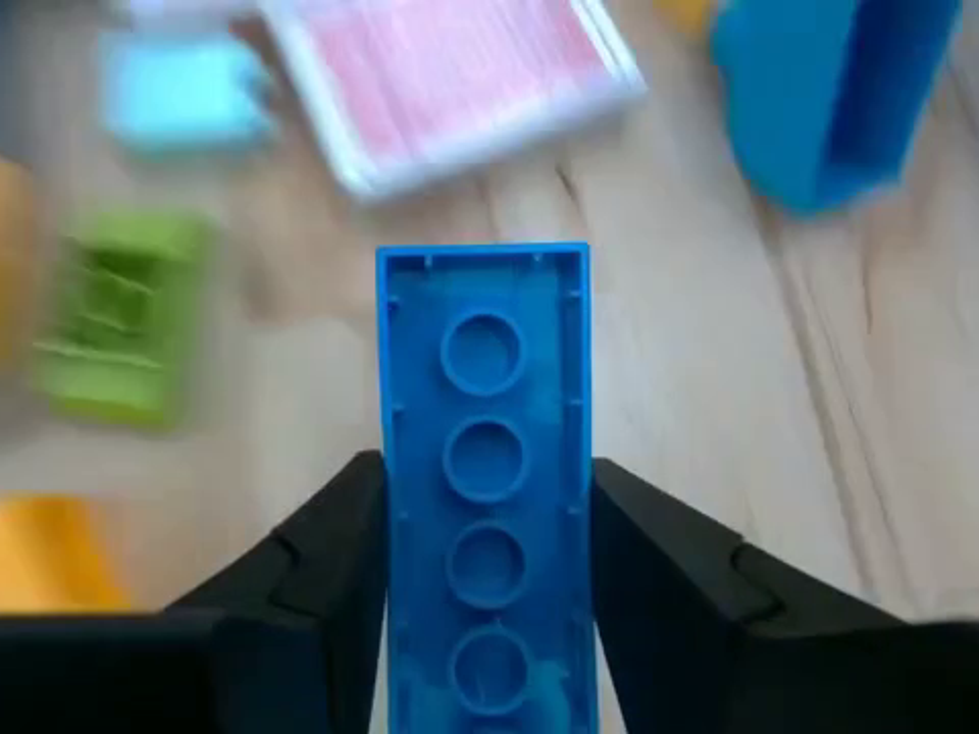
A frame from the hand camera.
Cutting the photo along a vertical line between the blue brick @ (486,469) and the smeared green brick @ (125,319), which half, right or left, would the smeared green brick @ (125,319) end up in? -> Left
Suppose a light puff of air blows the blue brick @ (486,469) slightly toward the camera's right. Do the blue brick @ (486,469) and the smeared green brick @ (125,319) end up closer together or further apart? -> Further apart
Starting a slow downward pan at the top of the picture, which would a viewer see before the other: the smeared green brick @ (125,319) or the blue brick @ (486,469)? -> The smeared green brick
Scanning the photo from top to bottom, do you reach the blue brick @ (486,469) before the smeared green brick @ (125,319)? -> No
